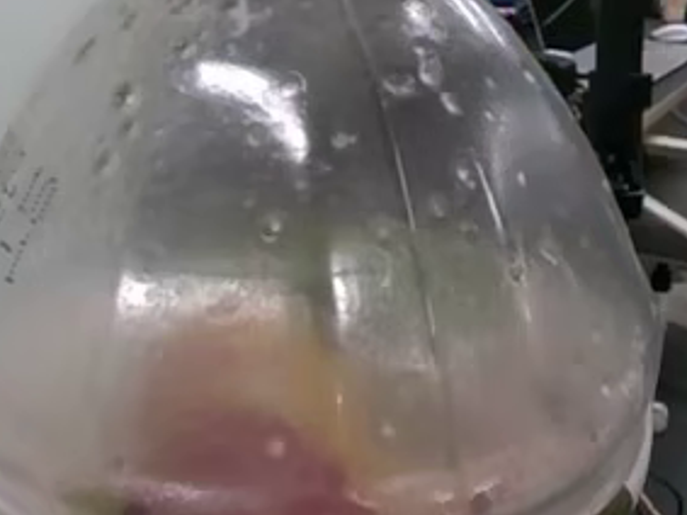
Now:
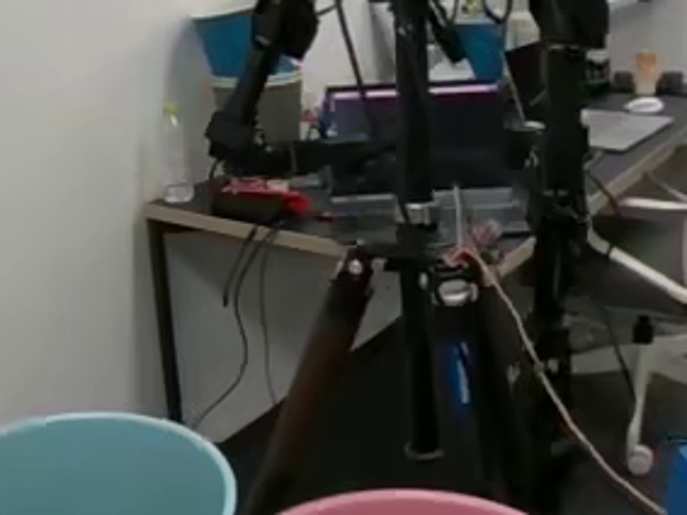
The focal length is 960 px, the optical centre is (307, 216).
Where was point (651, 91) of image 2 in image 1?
[681, 17]
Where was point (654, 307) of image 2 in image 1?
[676, 254]
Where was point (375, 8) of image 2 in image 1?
out of view
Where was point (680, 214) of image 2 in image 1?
out of view
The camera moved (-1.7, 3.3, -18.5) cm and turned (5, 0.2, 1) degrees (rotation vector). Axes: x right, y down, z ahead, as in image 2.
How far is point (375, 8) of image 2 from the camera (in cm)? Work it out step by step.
In image 1: out of view, so can't triangulate
Estimated depth ~ 254.2 cm
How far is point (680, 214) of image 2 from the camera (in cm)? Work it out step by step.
In image 1: out of view, so can't triangulate
Estimated depth ~ 209.5 cm
